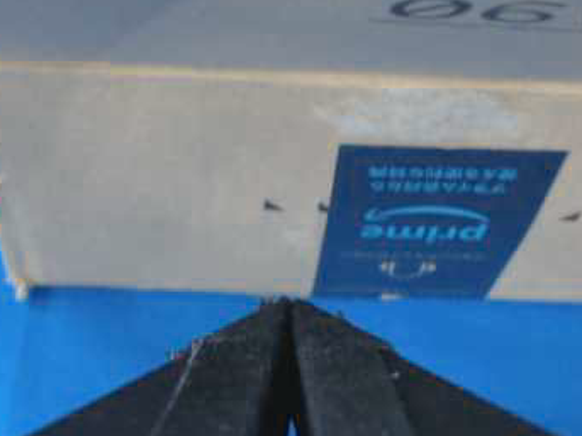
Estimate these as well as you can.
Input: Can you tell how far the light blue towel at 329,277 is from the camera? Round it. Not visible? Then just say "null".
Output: null
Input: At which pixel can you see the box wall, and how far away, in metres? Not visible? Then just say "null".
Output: 150,195, 0.26 metres
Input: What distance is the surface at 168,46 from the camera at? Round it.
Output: 0.21 metres
